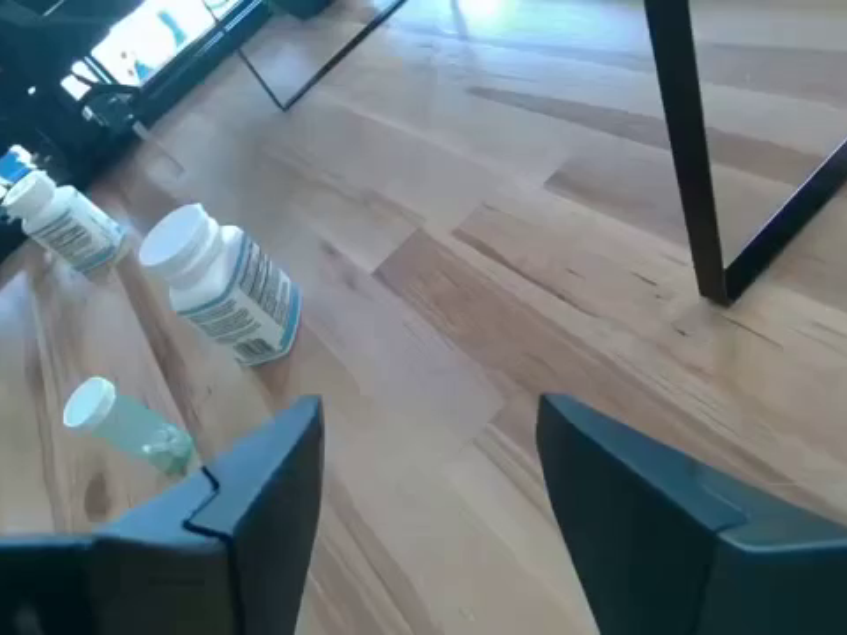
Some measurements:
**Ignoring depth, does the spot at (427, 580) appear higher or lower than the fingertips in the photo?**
lower

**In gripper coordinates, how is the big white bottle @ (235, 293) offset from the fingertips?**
left 8.4 cm, then down 3.1 cm, then forward 17.1 cm

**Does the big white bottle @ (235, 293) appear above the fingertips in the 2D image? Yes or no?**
yes

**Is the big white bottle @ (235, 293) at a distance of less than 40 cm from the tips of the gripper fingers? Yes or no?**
yes

